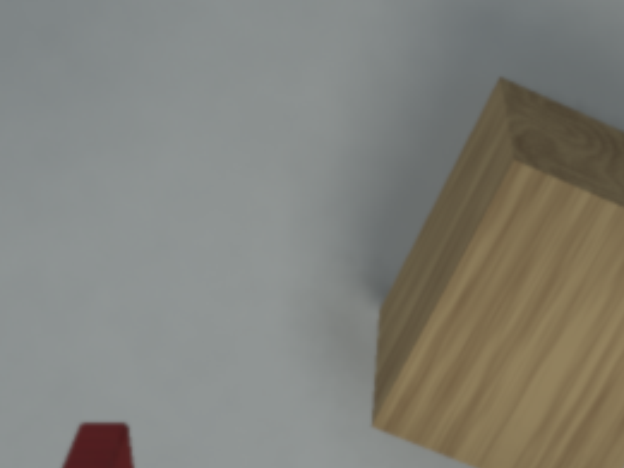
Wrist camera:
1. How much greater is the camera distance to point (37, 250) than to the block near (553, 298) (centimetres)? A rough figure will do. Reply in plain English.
The depth of point (37, 250) exceeds that of the block near (553, 298) by 5 cm.
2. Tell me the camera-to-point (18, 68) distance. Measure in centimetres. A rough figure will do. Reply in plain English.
From where the picture was taken, point (18, 68) is about 23 cm away.
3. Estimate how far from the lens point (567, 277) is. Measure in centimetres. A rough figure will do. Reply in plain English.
Looking through the camera, point (567, 277) is about 19 cm away.
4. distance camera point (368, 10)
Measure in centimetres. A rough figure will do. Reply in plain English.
Relative to the camera, point (368, 10) sits at a depth of 22 cm.
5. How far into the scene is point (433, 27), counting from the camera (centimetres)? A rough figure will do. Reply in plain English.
The camera is separated from point (433, 27) by 22 cm.
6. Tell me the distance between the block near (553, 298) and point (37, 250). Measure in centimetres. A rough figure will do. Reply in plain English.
Measured point to point, the block near (553, 298) and point (37, 250) are 10 cm apart.
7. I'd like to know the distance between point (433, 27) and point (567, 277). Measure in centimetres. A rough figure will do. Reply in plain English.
The 3D distance between point (433, 27) and point (567, 277) comes to 5 cm.
